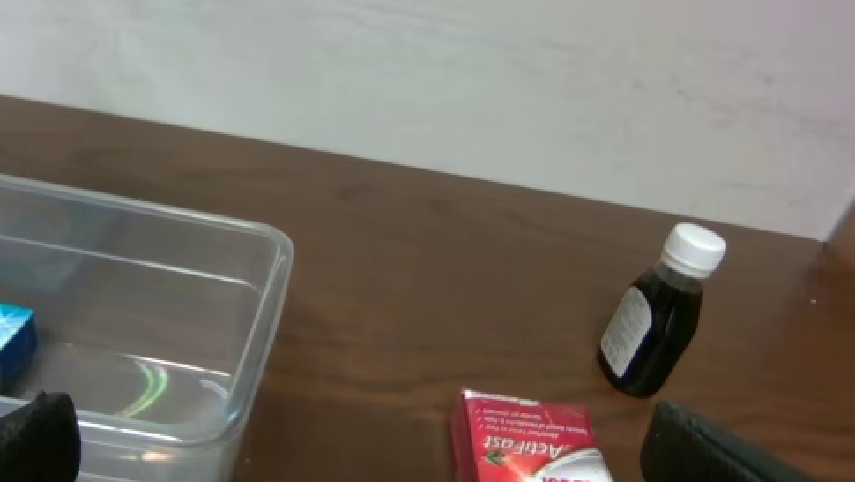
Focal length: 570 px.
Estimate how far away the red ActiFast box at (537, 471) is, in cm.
26.2
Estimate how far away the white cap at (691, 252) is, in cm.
33.7
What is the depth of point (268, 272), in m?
0.277
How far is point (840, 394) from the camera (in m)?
0.409
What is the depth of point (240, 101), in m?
0.586
